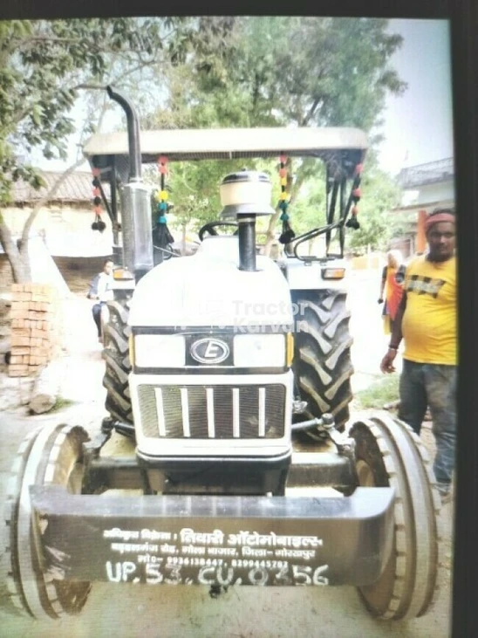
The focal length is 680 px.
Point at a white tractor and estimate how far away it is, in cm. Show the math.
Pixel: (226, 411)
Endpoints: (217, 590), (235, 132)
Size in pixels = √((235 − 217)² + (590 − 132)²) = 458 px
Physical size ≈ 237.3 cm
Distance from the camera = focal length × physical size ÷ size in pixels = 680 × 237.3 ÷ 458 = 352.3 cm
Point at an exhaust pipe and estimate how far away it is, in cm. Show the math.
Pixel: (134, 200)
Endpoints: (126, 97), (139, 278)
Size in pixels = √((139 − 126)² + (278 − 97)²) = 181 px
Physical size ≈ 98.5 cm
Distance from the camera = focal length × physical size ÷ size in pixels = 680 × 98.5 ÷ 181 = 370.1 cm
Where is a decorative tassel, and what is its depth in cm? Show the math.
Pixel: (161, 210)
Endpoints: (161, 260), (162, 155)
Size in pixels = √((162 − 161)² + (260 − 155)²) = 105 px
Physical size ≈ 58.0 cm
Distance from the camera = focal length × physical size ÷ size in pixels = 680 × 58.0 ÷ 105 = 375.6 cm
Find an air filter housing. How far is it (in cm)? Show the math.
Pixel: (246, 194)
Endpoints: (221, 199), (271, 189)
Size in pixels = √((271 − 221)² + (199 − 189)²) = 51 px
Physical size ≈ 26.2 cm
Distance from the camera = focal length × physical size ÷ size in pixels = 680 × 26.2 ÷ 51 = 349.3 cm
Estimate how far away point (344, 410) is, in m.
3.818
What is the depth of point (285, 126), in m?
3.602
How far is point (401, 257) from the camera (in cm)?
356.0
